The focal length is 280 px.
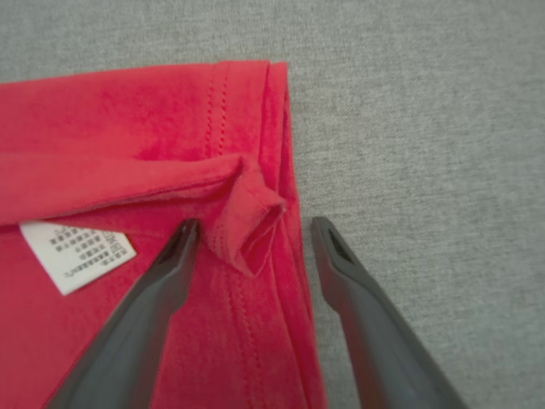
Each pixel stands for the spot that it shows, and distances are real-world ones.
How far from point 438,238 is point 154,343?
9.7 cm

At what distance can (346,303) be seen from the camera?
0.254ft

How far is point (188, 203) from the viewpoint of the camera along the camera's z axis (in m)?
0.10

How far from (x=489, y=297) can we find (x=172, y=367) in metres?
0.11

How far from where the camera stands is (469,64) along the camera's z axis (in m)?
0.12

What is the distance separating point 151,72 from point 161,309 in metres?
0.08

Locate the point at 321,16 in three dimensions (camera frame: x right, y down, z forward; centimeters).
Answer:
(2.0, -7.8, 11.7)

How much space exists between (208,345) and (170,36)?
4.70 inches

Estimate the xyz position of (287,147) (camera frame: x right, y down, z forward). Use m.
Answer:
(0.005, -0.020, 0.100)

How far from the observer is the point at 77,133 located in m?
0.10

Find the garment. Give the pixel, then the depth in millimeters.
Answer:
[50, 130], 94 millimeters

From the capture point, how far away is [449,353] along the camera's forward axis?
0.325ft

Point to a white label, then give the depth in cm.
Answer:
(76,253), 8.8 cm

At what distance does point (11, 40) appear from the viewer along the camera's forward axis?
0.11 m

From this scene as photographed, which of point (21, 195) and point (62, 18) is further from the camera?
point (62, 18)

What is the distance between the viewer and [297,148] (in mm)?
105

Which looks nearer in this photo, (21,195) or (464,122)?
(21,195)

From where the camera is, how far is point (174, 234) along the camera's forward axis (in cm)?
8.8
